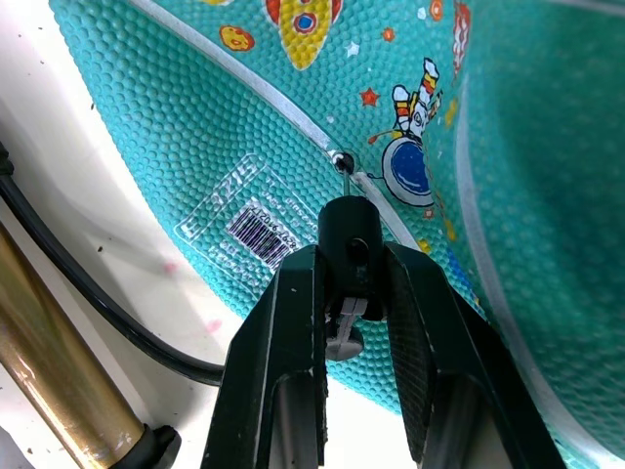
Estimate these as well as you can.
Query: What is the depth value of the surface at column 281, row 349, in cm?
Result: 6.3cm
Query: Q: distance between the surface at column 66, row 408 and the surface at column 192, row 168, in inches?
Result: 5.6in
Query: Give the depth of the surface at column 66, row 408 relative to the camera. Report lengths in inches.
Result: 6.7in
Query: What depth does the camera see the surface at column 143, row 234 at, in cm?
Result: 17.7cm
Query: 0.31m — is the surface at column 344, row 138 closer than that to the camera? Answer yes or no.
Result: Yes
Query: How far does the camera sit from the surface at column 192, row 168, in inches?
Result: 4.3in
